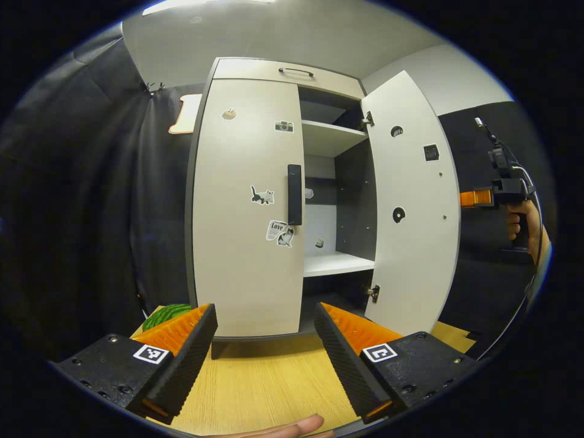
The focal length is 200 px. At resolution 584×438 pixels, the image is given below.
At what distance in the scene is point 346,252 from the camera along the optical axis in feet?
2.257

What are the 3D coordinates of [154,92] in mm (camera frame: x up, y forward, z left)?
(826, 653, 730)

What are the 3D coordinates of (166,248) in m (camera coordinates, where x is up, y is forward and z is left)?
(-0.149, 0.722, 0.551)

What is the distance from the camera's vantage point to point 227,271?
38.8 centimetres

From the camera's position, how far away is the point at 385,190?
47.7cm

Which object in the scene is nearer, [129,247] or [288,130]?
[288,130]

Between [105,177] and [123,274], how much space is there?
478mm

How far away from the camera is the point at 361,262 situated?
53.9 cm

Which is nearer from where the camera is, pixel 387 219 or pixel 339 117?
pixel 387 219

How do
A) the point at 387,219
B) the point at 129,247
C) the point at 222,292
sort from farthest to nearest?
1. the point at 129,247
2. the point at 387,219
3. the point at 222,292

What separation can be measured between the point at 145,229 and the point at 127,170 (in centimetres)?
32.3

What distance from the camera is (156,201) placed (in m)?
0.702

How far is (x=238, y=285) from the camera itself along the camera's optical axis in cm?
39.5

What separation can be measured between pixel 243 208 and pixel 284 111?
29.4 centimetres

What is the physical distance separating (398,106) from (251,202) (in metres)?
0.465

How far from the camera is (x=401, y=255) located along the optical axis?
1.363ft

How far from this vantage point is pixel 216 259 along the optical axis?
1.252 feet
